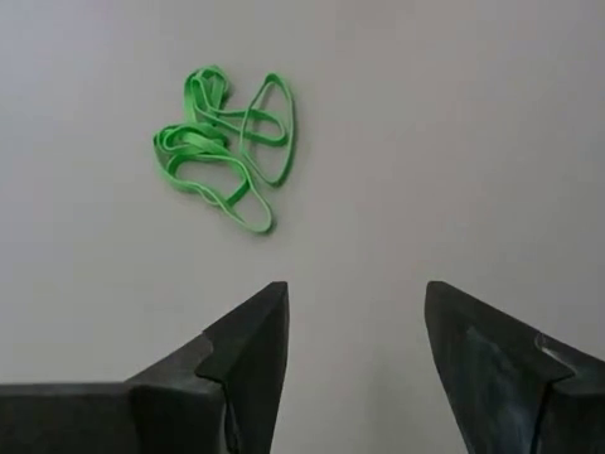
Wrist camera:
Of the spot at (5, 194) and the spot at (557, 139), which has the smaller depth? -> The spot at (557, 139)
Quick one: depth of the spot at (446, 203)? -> 20.7 centimeters
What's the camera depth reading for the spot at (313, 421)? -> 17.4 centimeters
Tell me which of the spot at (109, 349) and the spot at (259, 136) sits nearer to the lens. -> The spot at (109, 349)
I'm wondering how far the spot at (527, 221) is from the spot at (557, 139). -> 5.4 centimeters
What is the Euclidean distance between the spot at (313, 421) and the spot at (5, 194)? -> 22.8 centimeters
